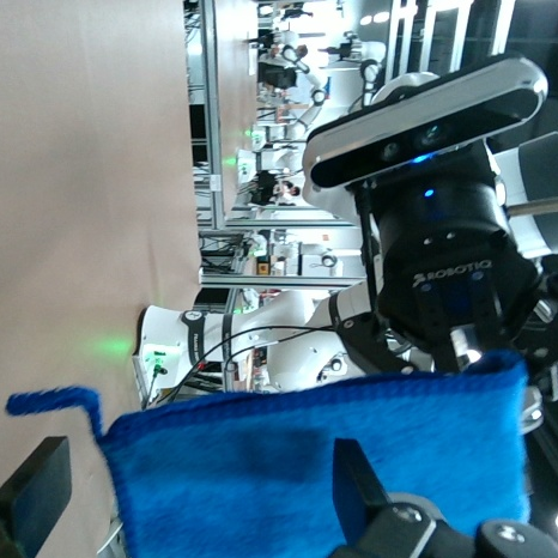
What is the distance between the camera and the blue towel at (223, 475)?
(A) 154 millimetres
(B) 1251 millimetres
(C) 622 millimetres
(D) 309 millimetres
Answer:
(A)
